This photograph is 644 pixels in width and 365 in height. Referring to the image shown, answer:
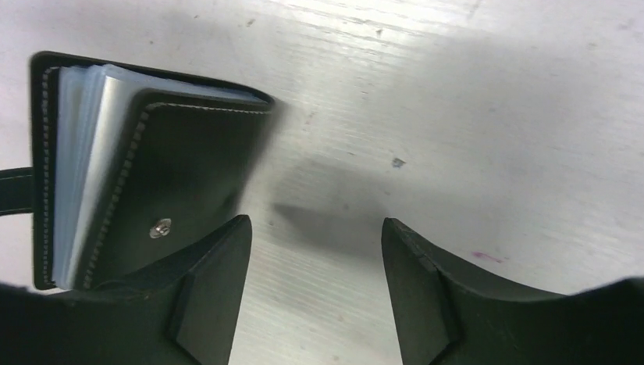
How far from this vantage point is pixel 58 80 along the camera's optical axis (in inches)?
4.00

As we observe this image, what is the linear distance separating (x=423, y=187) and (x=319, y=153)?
47mm

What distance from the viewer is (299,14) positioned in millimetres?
136

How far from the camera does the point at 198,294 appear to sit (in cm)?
8.5

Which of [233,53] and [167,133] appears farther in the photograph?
[233,53]

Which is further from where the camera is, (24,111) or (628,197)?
(24,111)

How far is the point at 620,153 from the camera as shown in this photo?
12.0 cm

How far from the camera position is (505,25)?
4.64 inches

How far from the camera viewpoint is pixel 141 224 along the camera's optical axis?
11.9cm

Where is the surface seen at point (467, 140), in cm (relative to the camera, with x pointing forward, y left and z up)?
(13.3, -5.7, 1.7)

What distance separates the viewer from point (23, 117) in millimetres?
196

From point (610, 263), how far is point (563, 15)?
0.096 meters

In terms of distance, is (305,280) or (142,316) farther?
(305,280)

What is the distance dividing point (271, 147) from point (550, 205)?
0.390 ft

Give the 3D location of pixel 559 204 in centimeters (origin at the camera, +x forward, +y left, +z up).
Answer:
(13.1, -9.3, -0.9)

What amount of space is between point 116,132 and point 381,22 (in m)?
0.099

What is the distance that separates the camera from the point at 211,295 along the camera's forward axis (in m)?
0.094

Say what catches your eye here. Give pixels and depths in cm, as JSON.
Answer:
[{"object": "card holder", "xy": [173, 167], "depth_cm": 11.8}]
